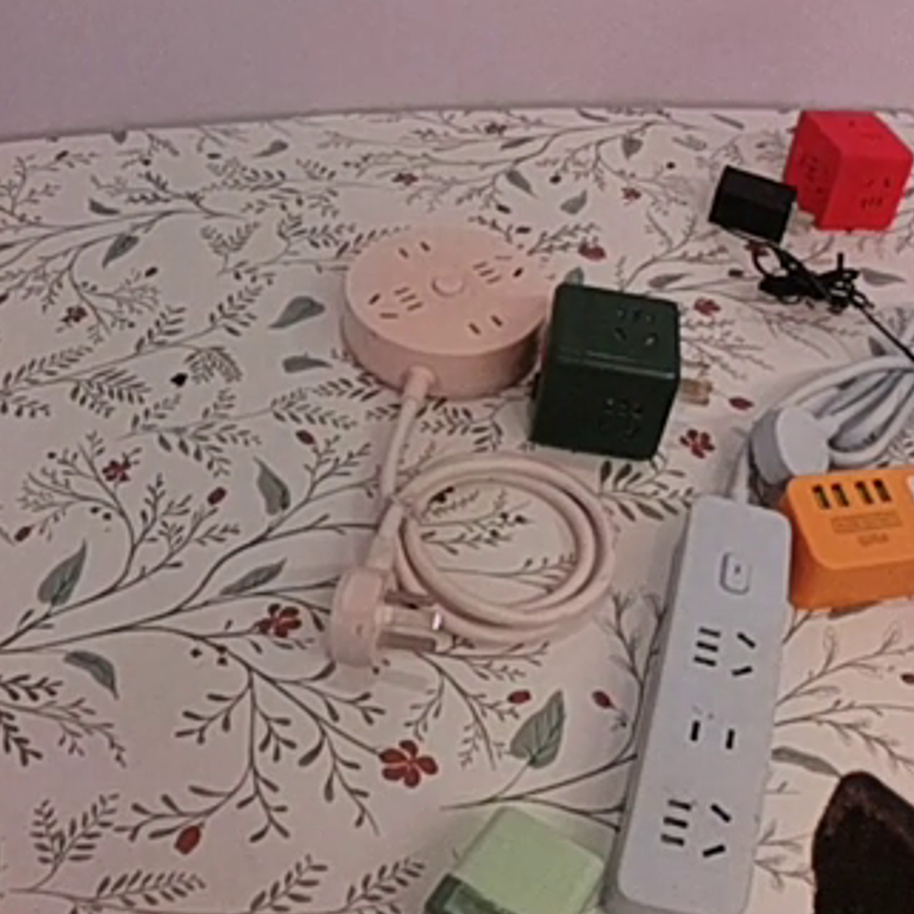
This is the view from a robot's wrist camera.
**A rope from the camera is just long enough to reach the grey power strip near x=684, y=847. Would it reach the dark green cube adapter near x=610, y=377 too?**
no

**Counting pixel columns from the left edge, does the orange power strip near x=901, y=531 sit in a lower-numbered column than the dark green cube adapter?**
no

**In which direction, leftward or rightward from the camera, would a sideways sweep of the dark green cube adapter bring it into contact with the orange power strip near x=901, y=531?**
rightward

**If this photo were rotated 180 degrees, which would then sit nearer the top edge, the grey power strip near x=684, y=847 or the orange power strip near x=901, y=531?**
the grey power strip

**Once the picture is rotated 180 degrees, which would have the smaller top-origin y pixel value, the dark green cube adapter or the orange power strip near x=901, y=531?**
the orange power strip

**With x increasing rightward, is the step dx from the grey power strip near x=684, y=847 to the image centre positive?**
no

